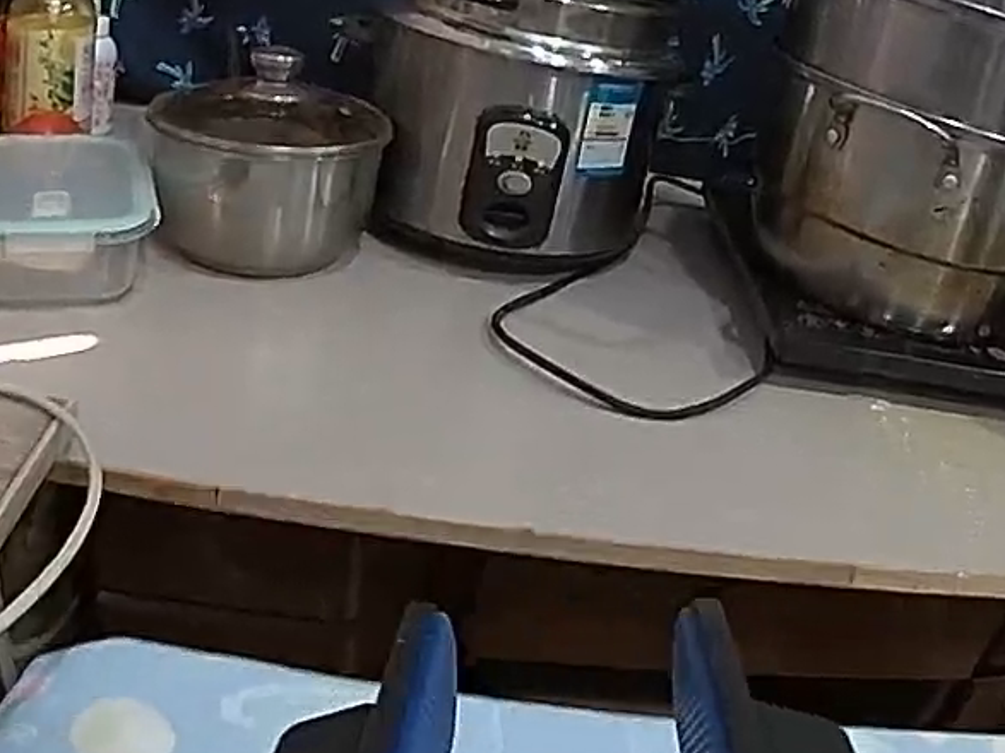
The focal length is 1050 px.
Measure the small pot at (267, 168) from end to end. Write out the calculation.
Actual span ≈ 17.1 cm
Edges: (259, 50), (291, 274)
Span in pixels = √((291 - 259)² + (274 - 50)²) = 226 px
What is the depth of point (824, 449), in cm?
70.2
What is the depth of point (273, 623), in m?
0.706
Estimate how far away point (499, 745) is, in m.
0.461
